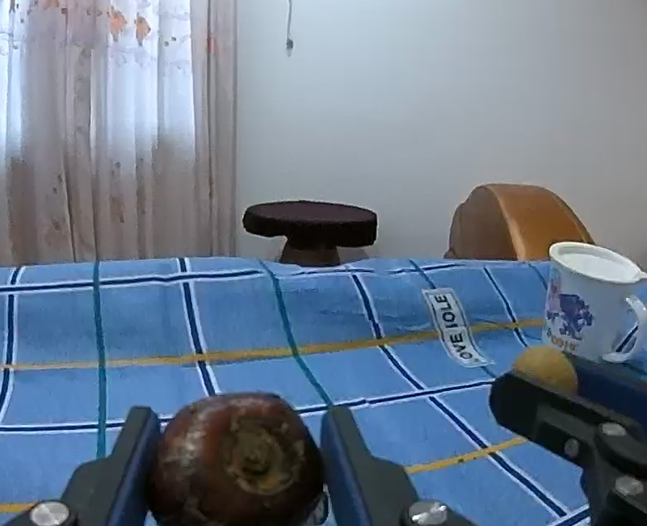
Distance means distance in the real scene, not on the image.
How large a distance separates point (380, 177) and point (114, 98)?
4.751 ft

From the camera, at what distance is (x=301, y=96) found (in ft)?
8.309

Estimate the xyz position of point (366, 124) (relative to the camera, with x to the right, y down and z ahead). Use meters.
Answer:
(0.238, -0.726, 2.524)

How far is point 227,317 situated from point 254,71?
7.825 ft

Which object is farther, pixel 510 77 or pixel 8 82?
pixel 510 77

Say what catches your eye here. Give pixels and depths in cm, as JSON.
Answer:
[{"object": "dark brown round fruit", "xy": [236, 474], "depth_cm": 9.5}, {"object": "table", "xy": [172, 326], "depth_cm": 38.8}, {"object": "dark stool", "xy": [308, 227], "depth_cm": 210.6}]

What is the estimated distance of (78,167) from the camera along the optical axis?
1.402 m

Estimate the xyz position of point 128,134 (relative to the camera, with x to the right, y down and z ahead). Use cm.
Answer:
(-69.9, -48.3, 167.1)

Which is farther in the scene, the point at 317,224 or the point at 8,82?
the point at 317,224

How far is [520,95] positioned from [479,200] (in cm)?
104.8

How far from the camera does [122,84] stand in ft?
5.241

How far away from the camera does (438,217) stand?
8.403 ft

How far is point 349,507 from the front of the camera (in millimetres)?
85

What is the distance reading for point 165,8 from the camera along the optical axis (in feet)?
6.007

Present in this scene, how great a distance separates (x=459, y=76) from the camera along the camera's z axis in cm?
238.9

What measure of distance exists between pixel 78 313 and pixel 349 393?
0.750 ft

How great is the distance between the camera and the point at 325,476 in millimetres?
107

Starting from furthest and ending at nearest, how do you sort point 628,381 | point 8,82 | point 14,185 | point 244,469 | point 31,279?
point 14,185, point 8,82, point 31,279, point 628,381, point 244,469
